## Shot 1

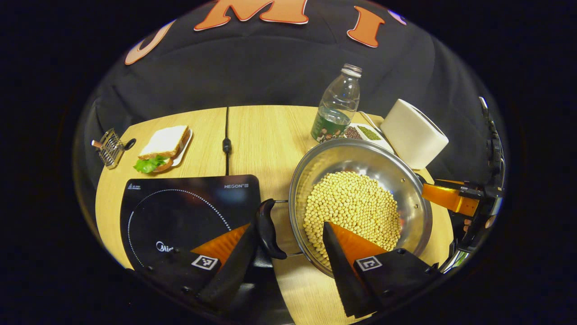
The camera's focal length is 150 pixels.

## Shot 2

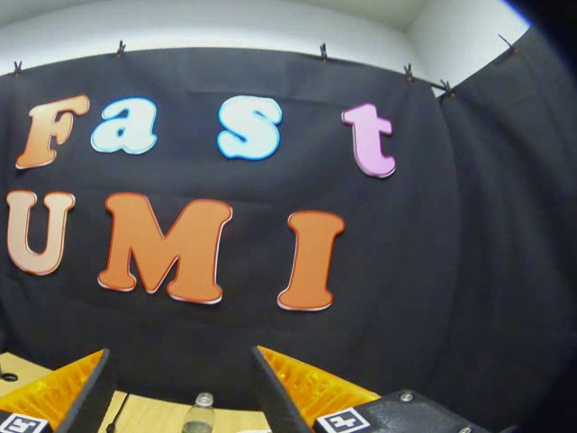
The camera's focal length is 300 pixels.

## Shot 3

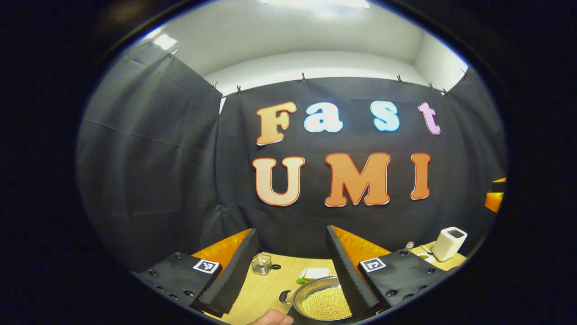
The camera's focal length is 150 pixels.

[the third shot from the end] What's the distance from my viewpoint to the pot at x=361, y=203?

About 8.5 inches

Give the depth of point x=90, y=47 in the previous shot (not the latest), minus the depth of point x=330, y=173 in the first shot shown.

16.9 inches

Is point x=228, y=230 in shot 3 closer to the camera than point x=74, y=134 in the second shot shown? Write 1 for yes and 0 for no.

0

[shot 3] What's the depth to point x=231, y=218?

About 30.0 inches

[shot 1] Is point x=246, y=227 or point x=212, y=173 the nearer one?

Point x=246, y=227

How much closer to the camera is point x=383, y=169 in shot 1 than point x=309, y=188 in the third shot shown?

14.9 inches

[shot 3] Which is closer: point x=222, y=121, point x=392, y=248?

Point x=392, y=248

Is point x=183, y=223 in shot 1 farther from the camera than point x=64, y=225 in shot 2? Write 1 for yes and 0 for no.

0

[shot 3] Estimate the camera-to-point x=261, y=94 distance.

About 29.9 inches

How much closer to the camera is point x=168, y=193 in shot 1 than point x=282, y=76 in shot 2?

23.4 inches

